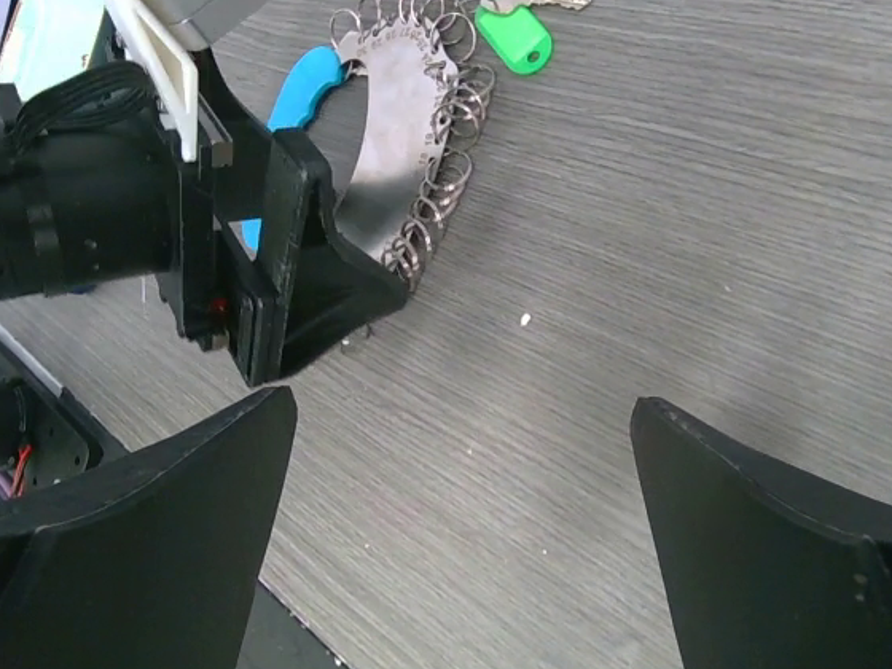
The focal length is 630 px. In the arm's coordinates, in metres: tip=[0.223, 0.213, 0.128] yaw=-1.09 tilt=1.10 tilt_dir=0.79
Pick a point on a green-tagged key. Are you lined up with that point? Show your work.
Green-tagged key: at (516, 34)
Going straight down, the gripper lands at: (610, 417)
Error right in the image ≈ -0.034 m
Error up in the image ≈ 0.169 m
Image right, in the arm's axes = (cos(yaw), sin(yaw)) = (cos(-1.09), sin(-1.09)) = (0.462, -0.887)
Image up, in the arm's axes = (-sin(yaw), cos(yaw)) = (0.887, 0.462)
Move = error right × image right + error up × image up = -0.034 × (0.462, -0.887) + 0.169 × (0.887, 0.462) = (0.134, 0.108) m
Target = tip + move = (0.223, 0.213) + (0.134, 0.108) = (0.357, 0.321) m
Distance to move = √(0.134² + 0.108²) = 0.172 m
Lined up (within 0.02 m)? 0.172 ≥ 0.02, so no
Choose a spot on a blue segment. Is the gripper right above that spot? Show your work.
Blue segment: at (317, 72)
Going straight down, the gripper lands at: (610, 417)
Error right in the image ≈ -0.149 m
Error up in the image ≈ 0.183 m
Image right, in the arm's axes = (cos(yaw), sin(yaw)) = (cos(-1.09), sin(-1.09)) = (0.462, -0.887)
Image up, in the arm's axes = (-sin(yaw), cos(yaw)) = (0.887, 0.462)
Move = error right × image right + error up × image up = -0.149 × (0.462, -0.887) + 0.183 × (0.887, 0.462) = (0.093, 0.217) m
Target = tip + move = (0.223, 0.213) + (0.093, 0.217) = (0.316, 0.430) m
Distance to move = √(0.093² + 0.217²) = 0.236 m
Lined up (within 0.02 m)? 0.236 ≥ 0.02, so no
